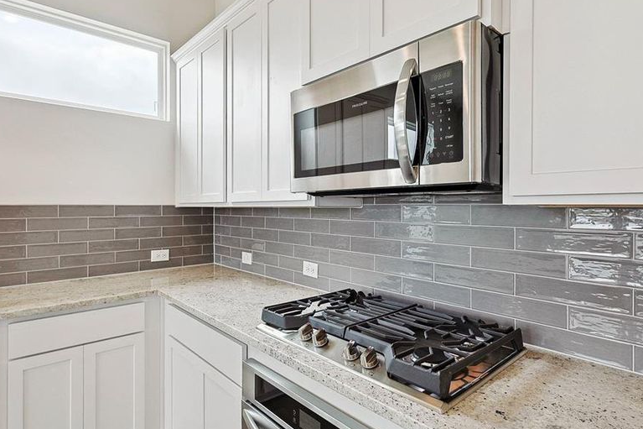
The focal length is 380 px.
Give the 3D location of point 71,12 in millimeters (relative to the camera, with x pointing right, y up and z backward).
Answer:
(-1570, 1270, -2323)

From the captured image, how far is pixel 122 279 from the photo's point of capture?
7.78 feet

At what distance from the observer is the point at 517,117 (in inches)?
39.5

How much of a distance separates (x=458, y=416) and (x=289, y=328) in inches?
25.6

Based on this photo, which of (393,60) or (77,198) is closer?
(393,60)

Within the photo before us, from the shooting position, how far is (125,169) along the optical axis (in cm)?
253

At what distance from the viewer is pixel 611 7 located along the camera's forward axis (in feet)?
2.74

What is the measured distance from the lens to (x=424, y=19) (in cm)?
111

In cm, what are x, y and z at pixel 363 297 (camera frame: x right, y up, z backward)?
(18, -36, -166)

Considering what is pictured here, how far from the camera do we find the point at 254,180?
1.96m

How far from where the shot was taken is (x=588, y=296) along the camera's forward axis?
1123 millimetres

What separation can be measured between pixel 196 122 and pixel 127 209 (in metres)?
0.75

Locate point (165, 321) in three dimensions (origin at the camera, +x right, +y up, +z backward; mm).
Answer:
(-855, -585, -2092)

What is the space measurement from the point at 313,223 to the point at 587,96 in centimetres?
139

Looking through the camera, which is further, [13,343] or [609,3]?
[13,343]

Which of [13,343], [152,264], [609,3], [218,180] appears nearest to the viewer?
[609,3]

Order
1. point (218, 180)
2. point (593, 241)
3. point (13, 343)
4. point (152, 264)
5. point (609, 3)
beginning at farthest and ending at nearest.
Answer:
point (152, 264)
point (218, 180)
point (13, 343)
point (593, 241)
point (609, 3)

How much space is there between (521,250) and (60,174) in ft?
8.18

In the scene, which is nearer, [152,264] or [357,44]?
[357,44]

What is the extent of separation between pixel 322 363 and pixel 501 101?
2.93 feet

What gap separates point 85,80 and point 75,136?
1.28 feet

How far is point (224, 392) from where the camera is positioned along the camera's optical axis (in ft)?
5.14

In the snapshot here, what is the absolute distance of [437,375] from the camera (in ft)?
2.86
